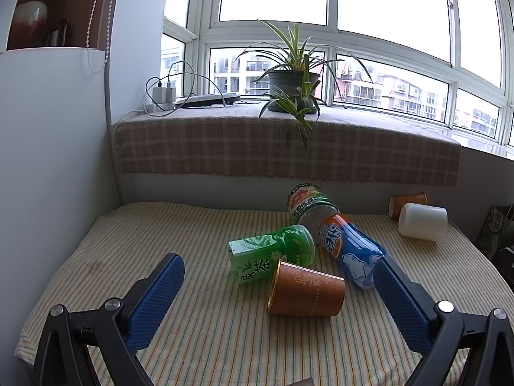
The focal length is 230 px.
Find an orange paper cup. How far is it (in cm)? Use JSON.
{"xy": [305, 290], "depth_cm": 23.8}
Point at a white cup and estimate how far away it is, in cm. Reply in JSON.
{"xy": [422, 222], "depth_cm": 38.9}
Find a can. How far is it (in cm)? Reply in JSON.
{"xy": [308, 200], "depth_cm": 38.5}
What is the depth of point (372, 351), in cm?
20.8
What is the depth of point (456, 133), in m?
1.18
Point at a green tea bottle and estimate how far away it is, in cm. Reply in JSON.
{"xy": [271, 256], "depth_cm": 30.0}
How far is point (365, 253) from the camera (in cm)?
29.1
